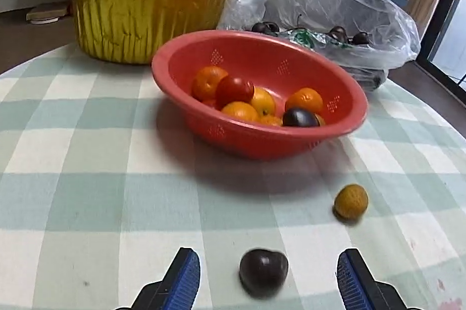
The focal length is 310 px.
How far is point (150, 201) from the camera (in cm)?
20.6
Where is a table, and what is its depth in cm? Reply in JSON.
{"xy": [75, 181], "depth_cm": 19.9}
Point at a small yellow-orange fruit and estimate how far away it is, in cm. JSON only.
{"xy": [351, 200], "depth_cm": 22.8}
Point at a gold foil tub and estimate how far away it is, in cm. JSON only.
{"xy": [146, 15], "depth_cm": 28.7}
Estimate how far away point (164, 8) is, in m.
0.288
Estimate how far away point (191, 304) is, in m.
0.109
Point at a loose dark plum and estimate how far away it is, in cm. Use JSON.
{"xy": [263, 272], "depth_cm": 17.0}
